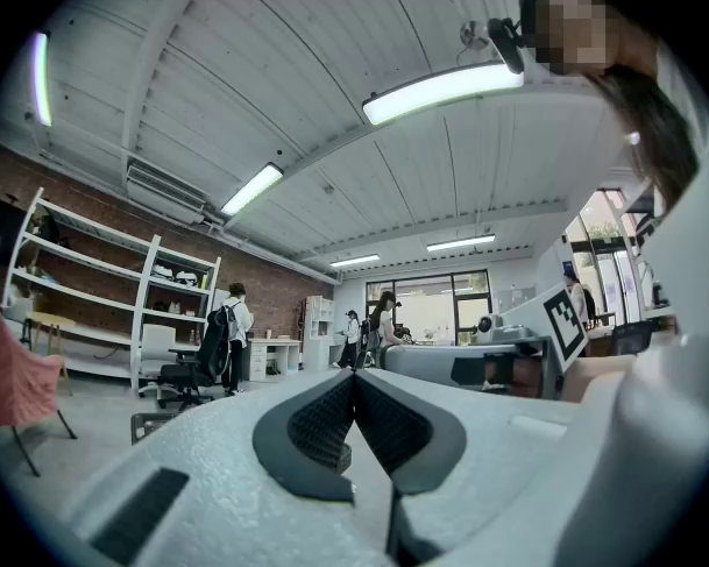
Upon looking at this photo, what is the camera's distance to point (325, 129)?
1.40 m

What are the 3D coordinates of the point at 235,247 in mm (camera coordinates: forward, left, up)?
(3071, 2353, 719)

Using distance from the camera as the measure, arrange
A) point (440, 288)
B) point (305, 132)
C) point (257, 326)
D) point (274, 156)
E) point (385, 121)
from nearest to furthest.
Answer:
point (385, 121), point (305, 132), point (274, 156), point (257, 326), point (440, 288)

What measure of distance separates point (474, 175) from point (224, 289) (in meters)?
4.44

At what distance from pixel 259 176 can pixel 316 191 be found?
35.74 inches

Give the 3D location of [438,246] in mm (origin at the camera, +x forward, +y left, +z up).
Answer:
(2981, -1515, 675)

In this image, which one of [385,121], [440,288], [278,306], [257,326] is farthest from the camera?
[440,288]

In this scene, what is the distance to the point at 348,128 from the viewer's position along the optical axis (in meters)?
1.39

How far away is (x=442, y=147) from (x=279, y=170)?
171.5 centimetres

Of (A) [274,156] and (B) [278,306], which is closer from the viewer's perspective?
(A) [274,156]

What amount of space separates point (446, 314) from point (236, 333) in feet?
15.45

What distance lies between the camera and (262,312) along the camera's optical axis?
11.947 feet

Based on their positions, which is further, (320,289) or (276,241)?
(320,289)

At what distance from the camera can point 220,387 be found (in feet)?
6.79

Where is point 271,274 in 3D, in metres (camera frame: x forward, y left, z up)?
(3.983, 1.978, 0.224)

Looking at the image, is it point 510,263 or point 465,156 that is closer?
point 465,156

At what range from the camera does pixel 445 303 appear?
4.50m

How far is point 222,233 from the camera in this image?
2644mm

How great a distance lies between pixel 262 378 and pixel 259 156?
349.2 cm

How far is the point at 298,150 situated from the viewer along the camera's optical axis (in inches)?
63.90

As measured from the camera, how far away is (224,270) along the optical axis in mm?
2972

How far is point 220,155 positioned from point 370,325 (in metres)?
2.70

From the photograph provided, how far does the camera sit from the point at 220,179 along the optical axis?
1879 millimetres
